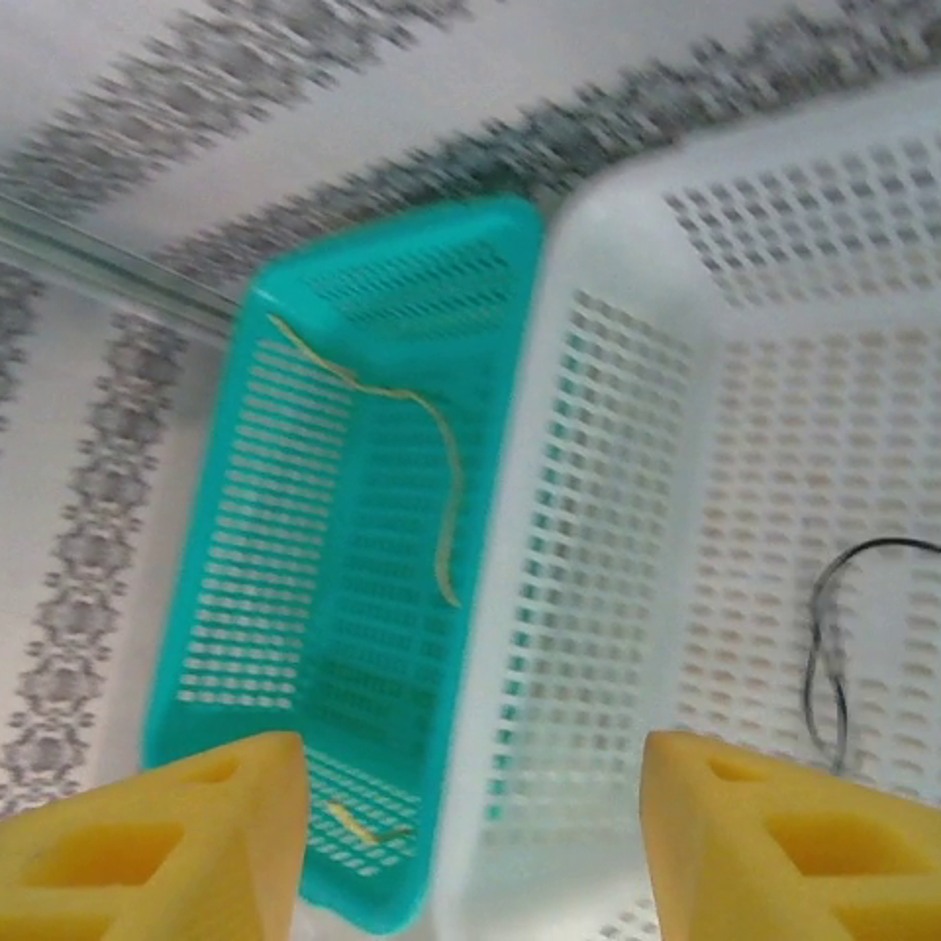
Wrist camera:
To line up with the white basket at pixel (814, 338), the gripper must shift right.
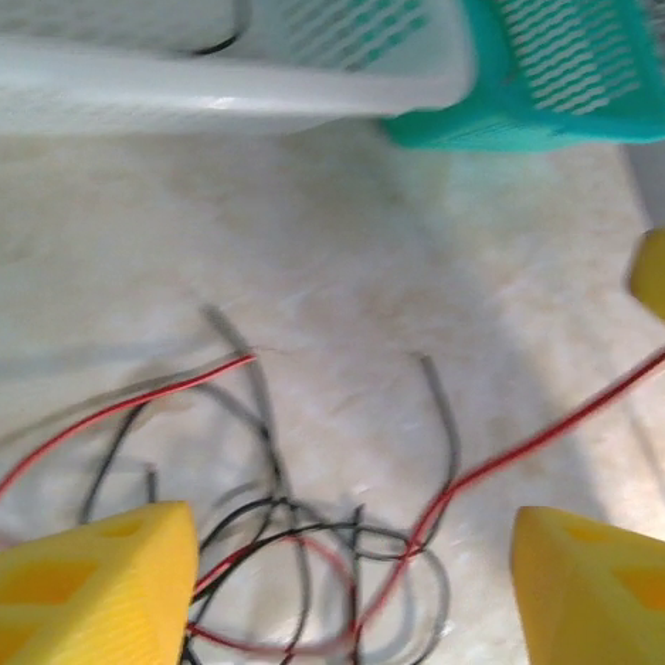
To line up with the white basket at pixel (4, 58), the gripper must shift left.
